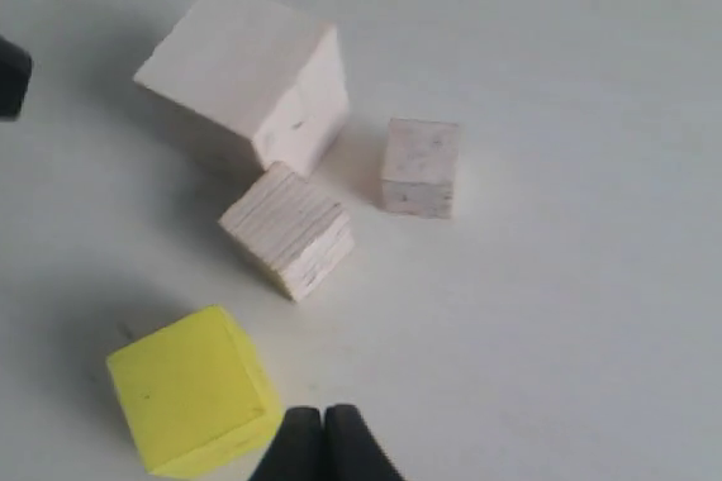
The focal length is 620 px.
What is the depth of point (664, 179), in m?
0.35
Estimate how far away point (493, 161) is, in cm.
37.4
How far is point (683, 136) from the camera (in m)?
0.36
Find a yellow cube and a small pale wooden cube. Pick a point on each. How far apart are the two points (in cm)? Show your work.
Yellow cube: pixel (199, 401), depth: about 28.5 cm
Small pale wooden cube: pixel (293, 228), depth: about 32.2 cm
Difference in the image plane: about 9.2 cm
Depth difference = 32.2 - 28.5 = 3.7 cm
Total distance = sqrt(difference in the image plane^2 + depth difference^2) = sqrt(9.2^2 + 3.7^2) = 9.9 cm
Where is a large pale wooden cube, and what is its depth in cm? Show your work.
Pixel: (250, 72)
Edge pixels: (175, 29), (333, 138)
Size in the image = sqrt((333 - 175)^2 + (138 - 29)^2) = 192 px
Physical size: about 11.0 cm
Depth = focal length * physical size / size in the image = 620 * 11.0 / 192 = 35.5 cm
